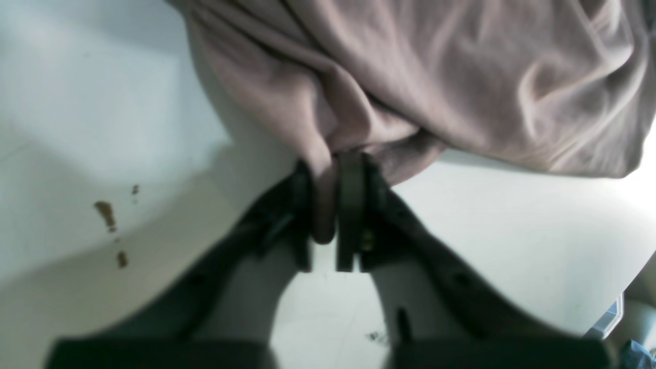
- the point at column 445, row 263 z distance from camera: 6.5 cm
- depth of the point at column 252, row 294: 7.1 cm
- nearest to cam (the point at column 231, row 264|the point at column 371, row 106): the point at column 231, row 264
- more remote of the point at column 97, row 253 and the point at column 501, row 83: the point at column 501, row 83
- sensor-to-point at column 510, row 200 distance: 15.3 cm
- straight-line distance the point at column 371, row 106 to the point at column 231, row 264: 7.0 cm
